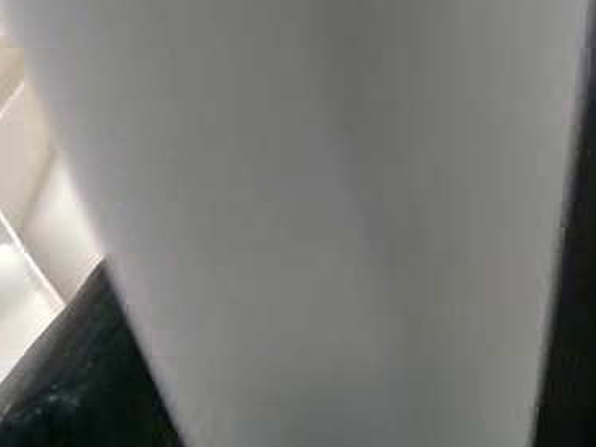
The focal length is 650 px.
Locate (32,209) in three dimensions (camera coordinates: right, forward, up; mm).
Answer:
(-103, 270, 6)

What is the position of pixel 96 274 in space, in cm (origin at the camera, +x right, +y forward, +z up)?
(-2.3, 7.9, -0.6)

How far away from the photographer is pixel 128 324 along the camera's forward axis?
0.233 feet

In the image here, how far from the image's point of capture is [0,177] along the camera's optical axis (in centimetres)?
28.2

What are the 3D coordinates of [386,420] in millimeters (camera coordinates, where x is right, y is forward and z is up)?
(9, 65, -19)

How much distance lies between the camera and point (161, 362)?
0.232 feet

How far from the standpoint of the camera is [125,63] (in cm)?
5.3

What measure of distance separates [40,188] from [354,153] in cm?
24.9

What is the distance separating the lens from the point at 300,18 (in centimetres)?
4.6

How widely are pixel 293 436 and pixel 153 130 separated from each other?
33 millimetres

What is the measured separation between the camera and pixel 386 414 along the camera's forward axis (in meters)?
0.064

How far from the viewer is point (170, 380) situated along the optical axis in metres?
0.071

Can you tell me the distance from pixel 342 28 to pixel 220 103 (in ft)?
0.037

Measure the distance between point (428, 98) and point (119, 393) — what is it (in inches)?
1.61

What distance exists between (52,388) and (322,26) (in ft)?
0.136

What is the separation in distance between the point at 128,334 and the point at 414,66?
1.59 inches

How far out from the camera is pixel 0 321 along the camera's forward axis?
9.61 inches

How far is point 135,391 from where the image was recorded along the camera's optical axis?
6.9cm
